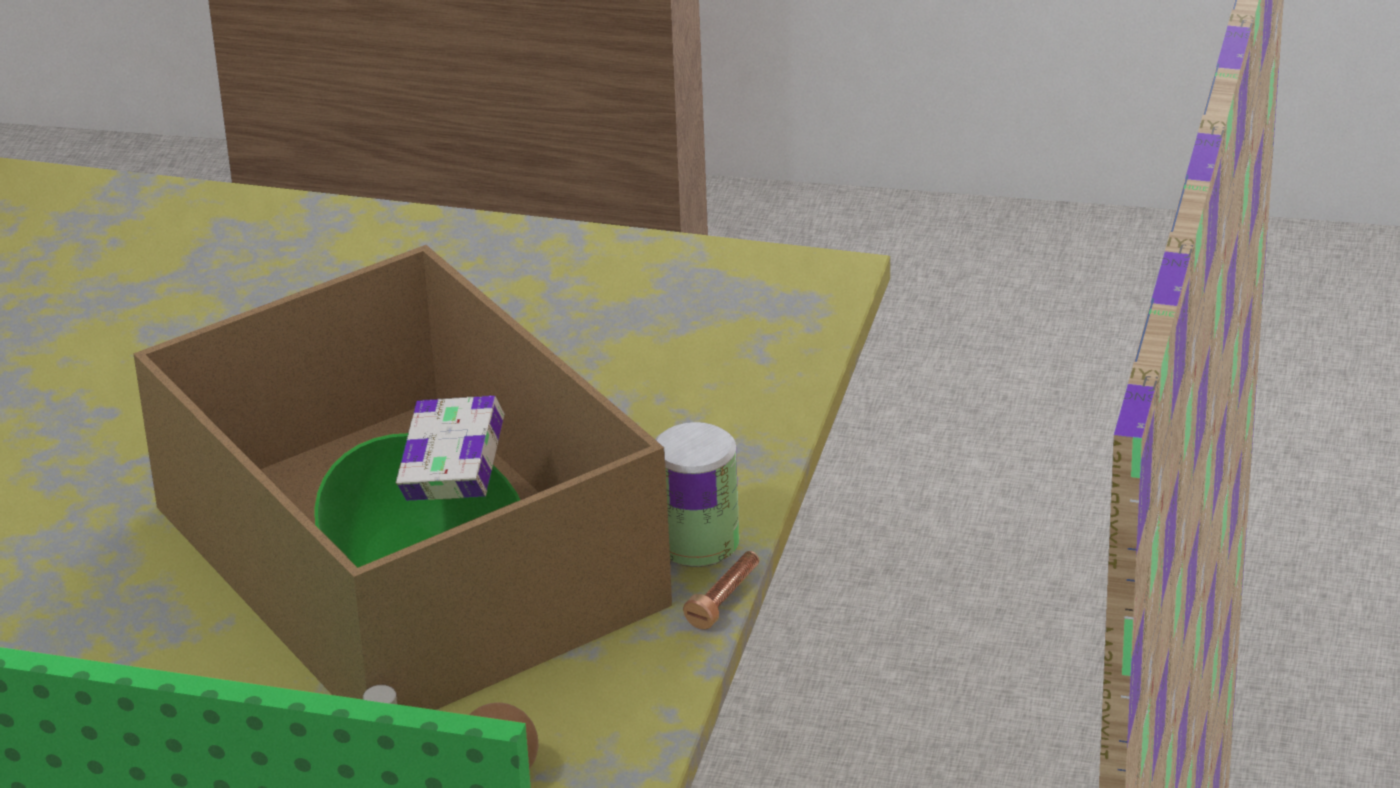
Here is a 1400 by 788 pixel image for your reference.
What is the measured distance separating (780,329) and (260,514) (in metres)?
0.651

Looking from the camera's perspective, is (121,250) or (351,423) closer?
(351,423)

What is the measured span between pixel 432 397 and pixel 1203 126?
856 millimetres

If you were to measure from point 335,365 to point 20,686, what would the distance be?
860mm

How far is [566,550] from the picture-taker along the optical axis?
9.585 feet

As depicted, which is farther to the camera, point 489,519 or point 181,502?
point 181,502

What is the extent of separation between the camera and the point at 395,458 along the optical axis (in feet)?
10.054

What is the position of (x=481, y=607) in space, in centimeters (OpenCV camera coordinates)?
(-18.2, 17.8, 289.6)

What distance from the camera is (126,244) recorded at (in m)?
3.547

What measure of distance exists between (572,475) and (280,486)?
28.8 cm

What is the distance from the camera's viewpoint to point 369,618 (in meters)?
2.829

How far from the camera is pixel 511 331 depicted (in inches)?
121.80

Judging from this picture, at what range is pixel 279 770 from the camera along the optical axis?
2365mm

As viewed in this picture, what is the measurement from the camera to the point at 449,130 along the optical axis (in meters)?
4.869

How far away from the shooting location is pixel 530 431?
10.284 feet

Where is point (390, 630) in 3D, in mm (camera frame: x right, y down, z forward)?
(-254, 194, 2849)
